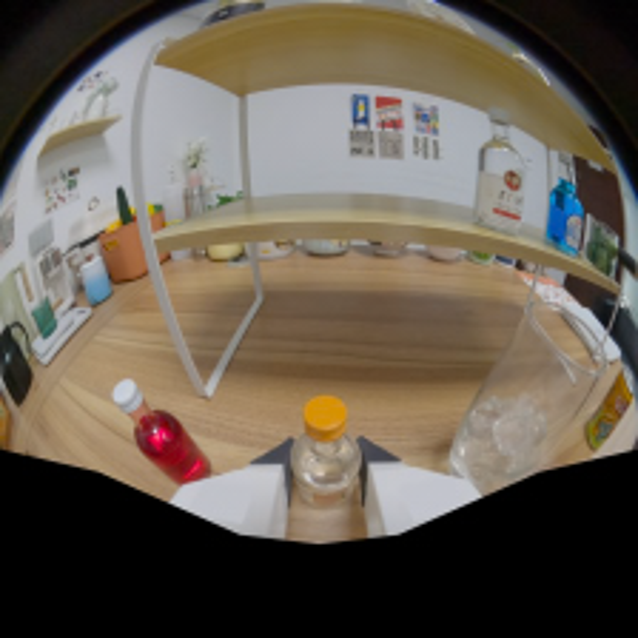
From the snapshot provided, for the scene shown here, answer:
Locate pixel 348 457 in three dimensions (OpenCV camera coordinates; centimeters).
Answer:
(1.4, 6.6, 10.6)

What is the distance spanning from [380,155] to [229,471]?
6.428 ft

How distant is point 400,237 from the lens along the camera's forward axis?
121 millimetres

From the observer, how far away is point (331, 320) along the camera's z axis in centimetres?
33.0

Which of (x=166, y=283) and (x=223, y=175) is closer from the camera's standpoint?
(x=166, y=283)

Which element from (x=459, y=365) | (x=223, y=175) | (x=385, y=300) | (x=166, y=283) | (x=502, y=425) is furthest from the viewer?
(x=223, y=175)

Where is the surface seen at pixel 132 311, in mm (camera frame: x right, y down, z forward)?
(-352, -17, 372)

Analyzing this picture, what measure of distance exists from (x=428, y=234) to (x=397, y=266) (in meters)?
0.40

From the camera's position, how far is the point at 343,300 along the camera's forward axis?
37.5cm

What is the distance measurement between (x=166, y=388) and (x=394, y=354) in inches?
10.06

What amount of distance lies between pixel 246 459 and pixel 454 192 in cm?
210.7

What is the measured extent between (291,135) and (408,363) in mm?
1889

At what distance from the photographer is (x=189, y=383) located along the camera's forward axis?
23.6 centimetres

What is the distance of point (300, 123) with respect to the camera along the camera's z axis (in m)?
1.40

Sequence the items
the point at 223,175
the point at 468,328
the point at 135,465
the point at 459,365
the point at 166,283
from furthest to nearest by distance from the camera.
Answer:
1. the point at 223,175
2. the point at 166,283
3. the point at 468,328
4. the point at 459,365
5. the point at 135,465

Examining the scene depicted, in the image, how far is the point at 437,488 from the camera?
64 millimetres

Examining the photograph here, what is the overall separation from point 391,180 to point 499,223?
1.82 meters

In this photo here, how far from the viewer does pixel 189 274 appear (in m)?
0.50

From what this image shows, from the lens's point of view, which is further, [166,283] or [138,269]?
[138,269]

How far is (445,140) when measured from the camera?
4.356 feet

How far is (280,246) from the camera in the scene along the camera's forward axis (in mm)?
536

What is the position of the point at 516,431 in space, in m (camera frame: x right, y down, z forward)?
(0.095, 0.053, 0.080)

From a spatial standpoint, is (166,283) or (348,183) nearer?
(166,283)
